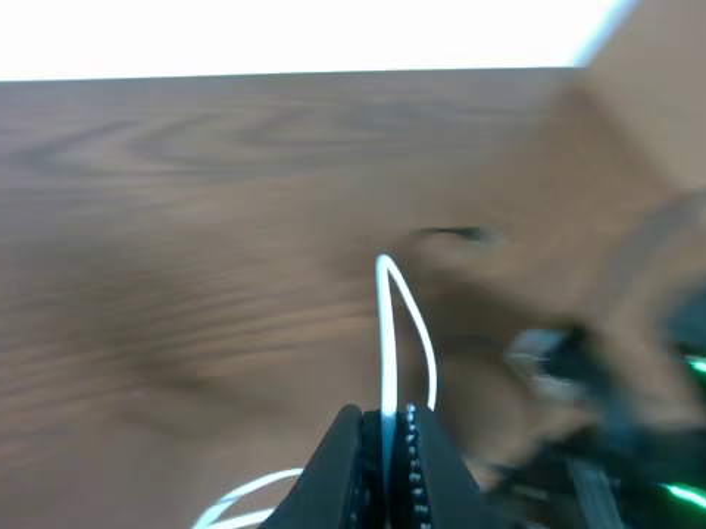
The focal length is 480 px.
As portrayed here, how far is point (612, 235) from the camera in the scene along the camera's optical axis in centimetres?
66.7

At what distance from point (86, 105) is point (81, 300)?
22.0cm

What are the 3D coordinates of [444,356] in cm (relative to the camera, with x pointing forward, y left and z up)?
(46.5, -9.1, -9.0)

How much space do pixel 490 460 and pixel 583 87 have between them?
0.778 metres

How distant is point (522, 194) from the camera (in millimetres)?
649

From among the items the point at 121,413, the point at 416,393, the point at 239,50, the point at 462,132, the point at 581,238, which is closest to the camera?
the point at 121,413

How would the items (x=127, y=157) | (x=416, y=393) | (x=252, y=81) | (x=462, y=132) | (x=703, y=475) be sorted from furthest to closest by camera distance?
(x=462, y=132) > (x=252, y=81) > (x=127, y=157) > (x=416, y=393) > (x=703, y=475)

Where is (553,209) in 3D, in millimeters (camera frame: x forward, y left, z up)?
(653, -284, 78)

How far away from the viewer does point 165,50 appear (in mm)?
509

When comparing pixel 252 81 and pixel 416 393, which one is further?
pixel 252 81

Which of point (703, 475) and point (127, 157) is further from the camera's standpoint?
point (127, 157)

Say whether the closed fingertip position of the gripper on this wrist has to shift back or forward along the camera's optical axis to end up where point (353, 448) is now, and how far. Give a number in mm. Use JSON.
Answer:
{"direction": "back", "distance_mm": 20}

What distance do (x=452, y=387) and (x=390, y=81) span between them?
1.491 feet

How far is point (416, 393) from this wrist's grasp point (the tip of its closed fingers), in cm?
35.3

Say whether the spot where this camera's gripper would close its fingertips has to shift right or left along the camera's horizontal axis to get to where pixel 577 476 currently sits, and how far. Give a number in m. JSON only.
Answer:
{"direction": "right", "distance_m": 0.108}

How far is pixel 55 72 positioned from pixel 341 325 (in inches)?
14.43

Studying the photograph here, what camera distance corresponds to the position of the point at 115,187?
17.78 inches

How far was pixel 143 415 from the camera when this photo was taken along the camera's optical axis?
356 mm

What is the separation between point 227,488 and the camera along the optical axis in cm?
34.7

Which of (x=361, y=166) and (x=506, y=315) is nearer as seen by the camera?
(x=506, y=315)

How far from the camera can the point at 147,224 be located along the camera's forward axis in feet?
1.448

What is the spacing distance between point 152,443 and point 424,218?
14.15 inches

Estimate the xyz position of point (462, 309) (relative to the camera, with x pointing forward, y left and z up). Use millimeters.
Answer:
(505, -118, -48)

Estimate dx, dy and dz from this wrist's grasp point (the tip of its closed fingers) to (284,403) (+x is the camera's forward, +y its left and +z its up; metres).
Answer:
(0.297, 0.061, -0.079)

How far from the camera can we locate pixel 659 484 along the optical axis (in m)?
0.224

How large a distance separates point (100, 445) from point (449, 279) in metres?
0.350

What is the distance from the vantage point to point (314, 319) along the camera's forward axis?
0.443 m
